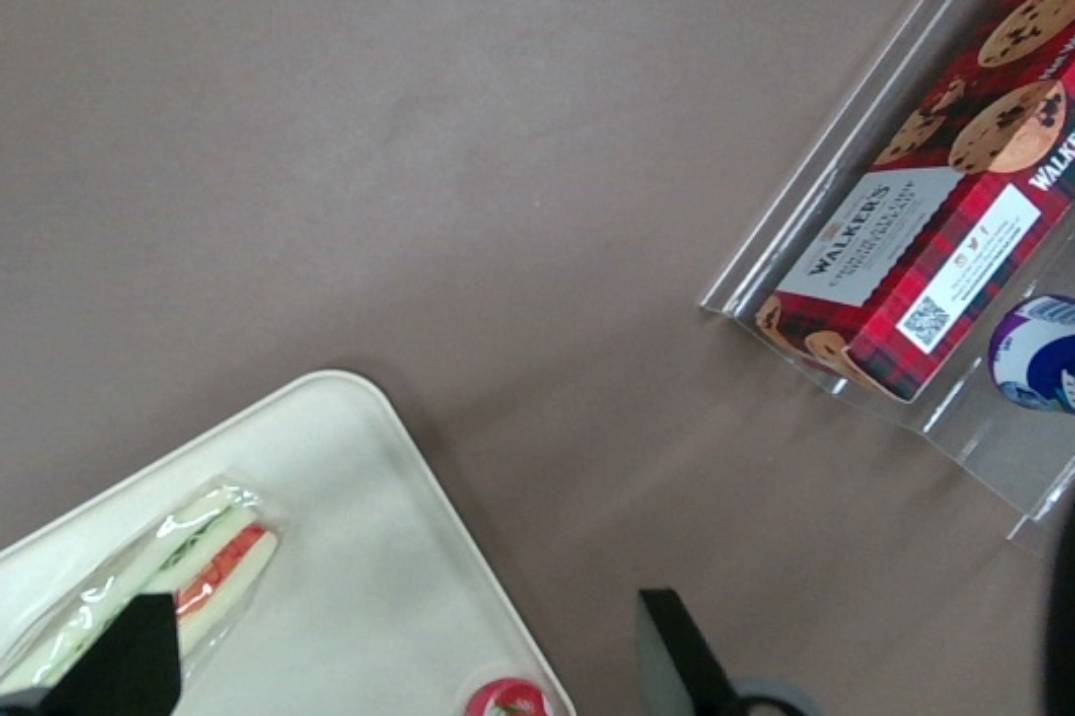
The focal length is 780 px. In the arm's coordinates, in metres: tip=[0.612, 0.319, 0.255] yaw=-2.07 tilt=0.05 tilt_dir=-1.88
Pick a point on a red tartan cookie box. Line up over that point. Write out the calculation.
Red tartan cookie box: pixel (946, 220)
Going straight down, the gripper lands at: (421, 374)
Gap right in the picture ≈ 0.211 m
Gap up in the picture ≈ 0.074 m
Picture right, in the arm's axes = (cos(yaw), sin(yaw)) = (cos(-2.07), sin(-2.07)) = (-0.479, -0.878)
Picture up, in the arm's axes = (-sin(yaw), cos(yaw)) = (0.878, -0.479)
Move = gap right · picture right + gap up · picture up = 0.211 · (-0.479, -0.878) + 0.074 · (0.878, -0.479) = (-0.036, -0.221) m
New position = tip + move = (0.612, 0.319) + (-0.036, -0.221) = (0.576, 0.098) m
Length of the move = √((-0.036)² + (-0.221)²) = 0.224 m
Lined up before the move (within 0.02 m)? 0.224 ≥ 0.02, so no
